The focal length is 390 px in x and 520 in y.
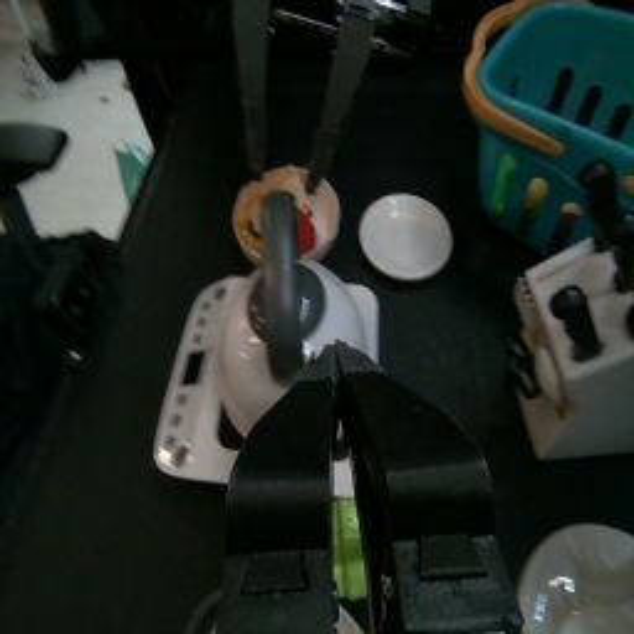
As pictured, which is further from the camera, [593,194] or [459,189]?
[459,189]

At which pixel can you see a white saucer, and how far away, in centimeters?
(404, 238), 44.3 centimeters

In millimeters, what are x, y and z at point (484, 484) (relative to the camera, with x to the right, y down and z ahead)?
(31, 23, 72)

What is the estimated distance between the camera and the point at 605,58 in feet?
1.346

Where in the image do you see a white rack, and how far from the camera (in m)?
[588, 409], 0.265 m

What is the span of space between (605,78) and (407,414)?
484mm

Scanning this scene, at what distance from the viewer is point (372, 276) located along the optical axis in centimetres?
42.7

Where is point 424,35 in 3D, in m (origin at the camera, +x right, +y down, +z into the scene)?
(0.180, -0.357, 0.655)

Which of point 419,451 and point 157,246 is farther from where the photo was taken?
point 157,246

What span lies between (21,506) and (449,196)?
49.8 centimetres

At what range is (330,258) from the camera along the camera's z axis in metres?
0.442

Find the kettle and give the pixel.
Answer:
(300, 313)

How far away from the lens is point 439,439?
0.269 ft

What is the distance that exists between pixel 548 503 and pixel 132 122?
2.474 metres

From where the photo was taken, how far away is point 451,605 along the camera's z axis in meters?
0.065

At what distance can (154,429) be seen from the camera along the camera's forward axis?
0.353 meters

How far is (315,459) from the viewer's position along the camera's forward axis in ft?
0.257

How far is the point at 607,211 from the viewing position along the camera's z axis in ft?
0.757

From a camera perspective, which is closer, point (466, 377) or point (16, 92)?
point (466, 377)

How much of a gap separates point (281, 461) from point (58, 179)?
7.801 feet
